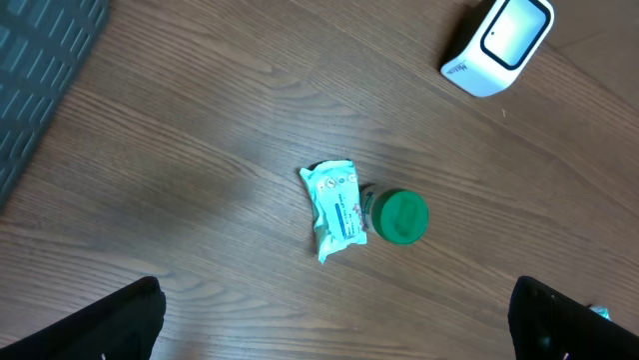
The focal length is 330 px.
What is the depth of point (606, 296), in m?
0.60
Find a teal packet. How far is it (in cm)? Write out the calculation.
Location: (331, 179)
Edges: (326, 162), (345, 248)
Apparent size = sqrt((345 - 326)^2 + (248 - 162)^2) = 88 px
True size ≈ 11.5 cm
Distance from the camera = focal length * true size / apparent size = 330 * 11.5 / 88 = 43.1 cm
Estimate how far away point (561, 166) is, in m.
0.56
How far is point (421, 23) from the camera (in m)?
0.47
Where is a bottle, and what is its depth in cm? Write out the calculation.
Location: (395, 211)
Edges: (363, 210), (428, 221)
Apparent size = sqrt((428 - 363)^2 + (221 - 210)^2) = 66 px
True size ≈ 8.1 cm
Distance from the camera = focal length * true size / apparent size = 330 * 8.1 / 66 = 40.5 cm
